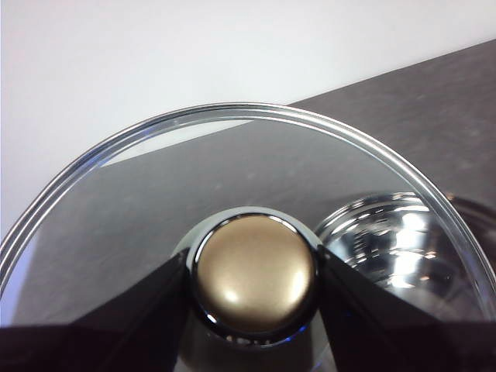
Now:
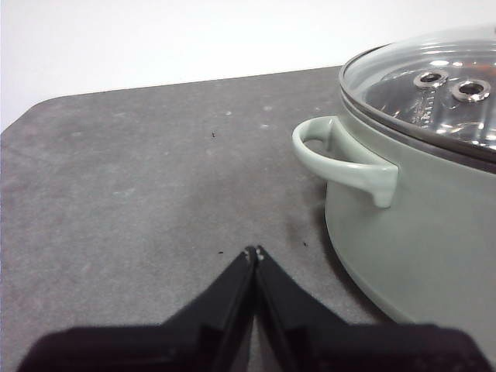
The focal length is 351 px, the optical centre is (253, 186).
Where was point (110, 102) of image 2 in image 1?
[123, 183]
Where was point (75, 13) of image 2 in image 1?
[76, 113]
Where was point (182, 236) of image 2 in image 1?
hidden
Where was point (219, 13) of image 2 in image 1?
[201, 88]
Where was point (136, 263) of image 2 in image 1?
out of view
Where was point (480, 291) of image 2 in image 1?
out of view
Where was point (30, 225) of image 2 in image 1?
hidden
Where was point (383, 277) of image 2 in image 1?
out of view
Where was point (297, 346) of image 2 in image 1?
on the gripper
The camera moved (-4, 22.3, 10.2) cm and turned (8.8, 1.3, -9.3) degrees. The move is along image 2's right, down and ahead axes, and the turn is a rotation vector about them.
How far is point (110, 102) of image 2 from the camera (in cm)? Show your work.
In image 1: (123, 183)
Lens distortion: small
Corrected for the turn = (123, 183) rotated by (-8.8, -1.3, 9.3) degrees = (111, 215)
Shift in y = 215 - 102 = 113 px
Pixels from centre = 215 - 186 = 29 px
Depth = (focal length × move down - pixels from centre × move ahead) / shift = (351 × 22.3 - 29 × 10.2) / 113 = (7827.3 - 295.8) / 113 = 7531.5 / 113 = 66.7 cm
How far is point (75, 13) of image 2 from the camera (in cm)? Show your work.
In image 1: (76, 113)
Lens distortion: small
Corrected for the turn = (76, 113) rotated by (-8.8, -1.3, 9.3) degrees = (80, 140)
Shift in y = 140 - 13 = 127 px
Pixels from centre = 140 - 186 = -46 px
Depth = (focal length × move down - pixels from centre × move ahead) / shift = (351 × 22.3 - (-46) × 10.2) / 127 = (7827.3 - (-469.2)) / 127 = 8296.5 / 127 = 65.3 cm
